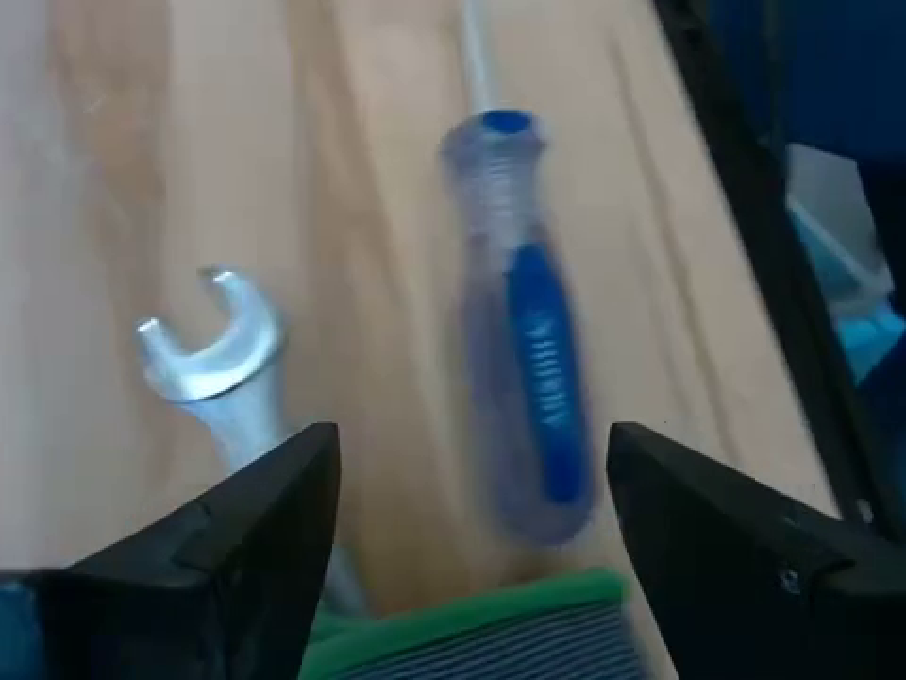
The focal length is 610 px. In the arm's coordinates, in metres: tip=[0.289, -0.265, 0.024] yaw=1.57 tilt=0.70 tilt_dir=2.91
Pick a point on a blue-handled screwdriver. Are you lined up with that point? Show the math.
Blue-handled screwdriver: at (536, 395)
Where the gripper would land, going straight down: (446, 473)
Gap right in the picture ~ 0.014 m
Gap up in the picture ~ 0.013 m
Picture right, in the arm's axes = (cos(yaw), sin(yaw)) = (cos(1.57), sin(1.57)) = (0.001, 1.000)
Picture up, in the arm's axes = (-sin(yaw), cos(yaw)) = (-1.000, 0.001)
Move = gap right * picture right + gap up * picture up = 0.014 * (0.001, 1.000) + 0.013 * (-1.000, 0.001) = (-0.013, 0.014) m
Target = tip + move = (0.289, -0.265) + (-0.013, 0.014) = (0.276, -0.251) m
Length of the move = sqrt((-0.013)**2 + 0.014**2) = 0.019 m
Lined up (within 0.02 m)? 0.019 < 0.02, so yes
